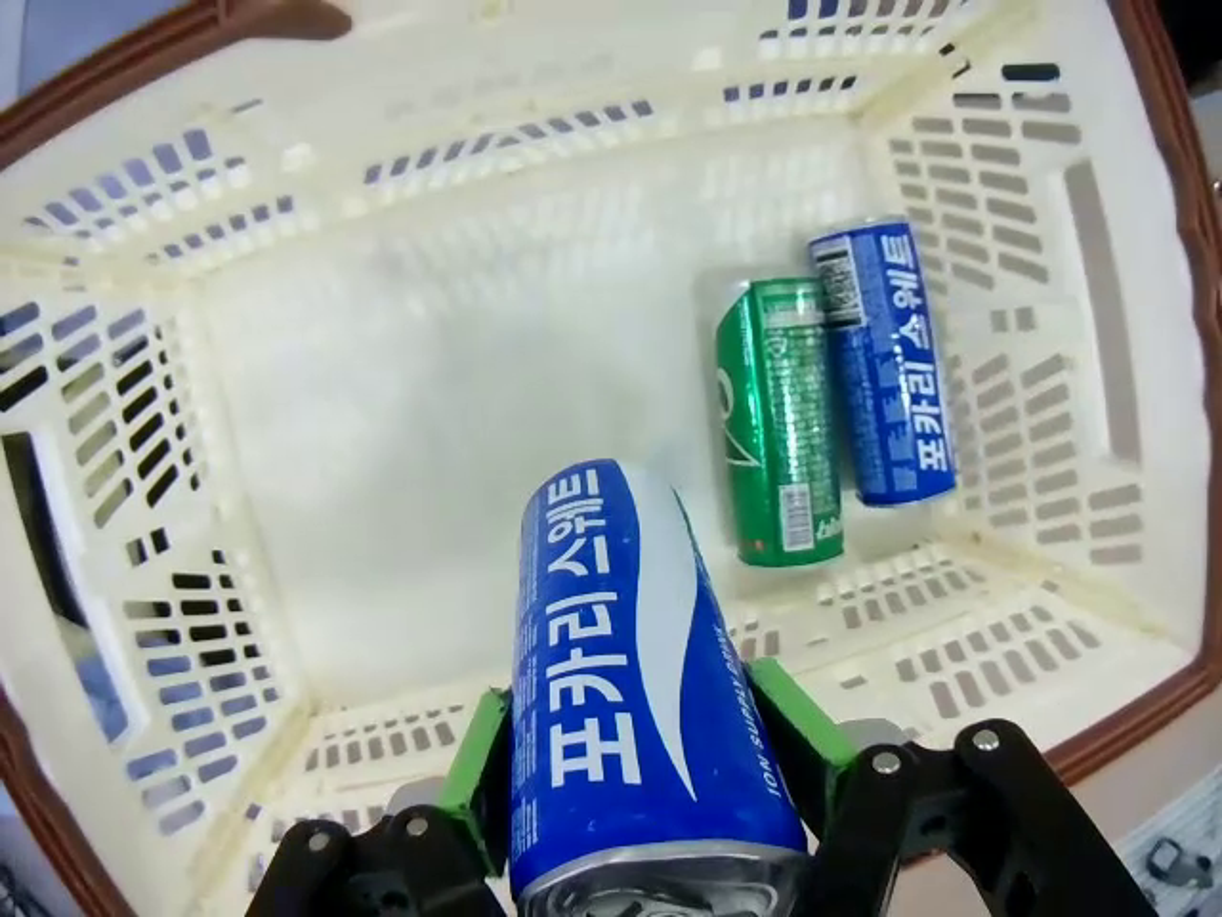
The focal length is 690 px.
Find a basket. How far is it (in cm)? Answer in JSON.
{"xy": [375, 272], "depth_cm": 30.3}
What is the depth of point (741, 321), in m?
0.285
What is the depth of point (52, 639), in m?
0.164
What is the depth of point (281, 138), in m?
0.180
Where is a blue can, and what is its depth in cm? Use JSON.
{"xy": [867, 266], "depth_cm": 28.0}
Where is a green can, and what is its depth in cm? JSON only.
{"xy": [774, 381], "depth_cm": 28.5}
